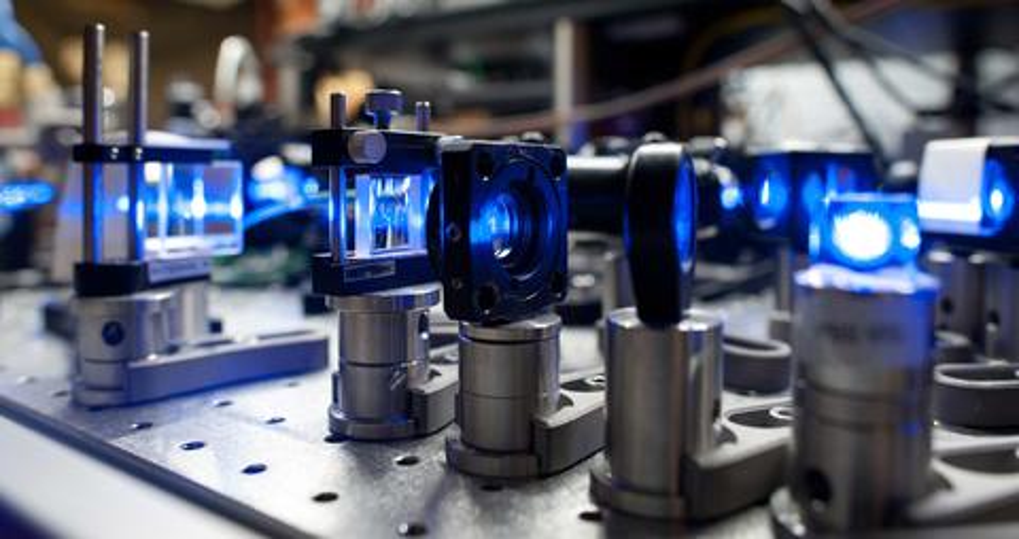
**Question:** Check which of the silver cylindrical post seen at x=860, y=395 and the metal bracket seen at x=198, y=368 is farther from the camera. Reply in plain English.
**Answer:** From the camera's viewpoint, the farther of the silver cylindrical post seen at x=860, y=395 and the metal bracket seen at x=198, y=368 is the metal bracket.

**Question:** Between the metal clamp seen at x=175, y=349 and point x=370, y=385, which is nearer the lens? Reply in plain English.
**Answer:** Comparing point x=370, y=385 and the metal clamp seen at x=175, y=349, the smaller distance from the camera belongs to point x=370, y=385.

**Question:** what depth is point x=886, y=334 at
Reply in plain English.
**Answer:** The camera sees point x=886, y=334 at a depth of 247 millimetres.

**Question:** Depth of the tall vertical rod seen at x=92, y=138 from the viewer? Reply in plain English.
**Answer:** The photo places the tall vertical rod seen at x=92, y=138 at a depth of 363 millimetres.

